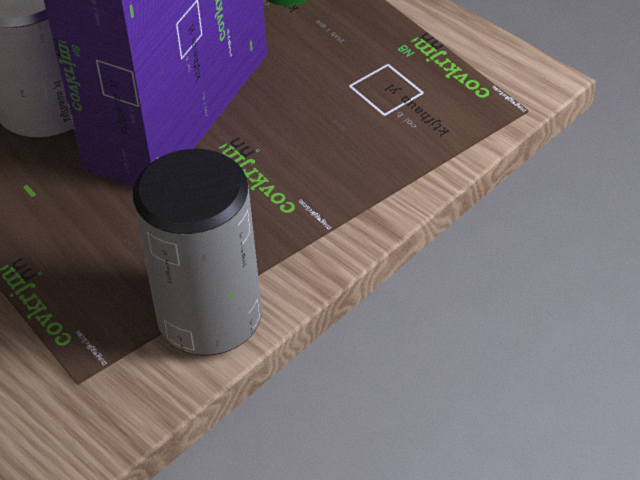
Between the point at 345,93 and the can seen at 199,250, which is nearer the lens? Reply in plain English.
Answer: The nearer one is the can seen at 199,250.
Between the point at 77,243 and the point at 428,289, which is nearer the lens? Reply in plain English.
Answer: The nearer one is the point at 77,243.
i need the depth for the point at 101,157
Measure in millimetres. Reply in plain English.
Answer: Approximately 966 millimeters.
How far does the camera sit from the point at 207,42 (millimetres)? Reply in plain English.
Answer: 961 millimeters or so.
Not the pixel distance, the real one: how far is the point at 290,172 from the point at 101,157 (millimetres)? Reply in plain English.
Answer: approx 130 millimeters
Work out how far the point at 290,172 is from the camera's viewpoint. Measure in millimetres. Reply in plain English.
Answer: Roughly 977 millimeters from the viewpoint.
How far back from the lens is the point at 312,226 (millimetres)? Reply in plain English.
Answer: Around 944 millimeters.
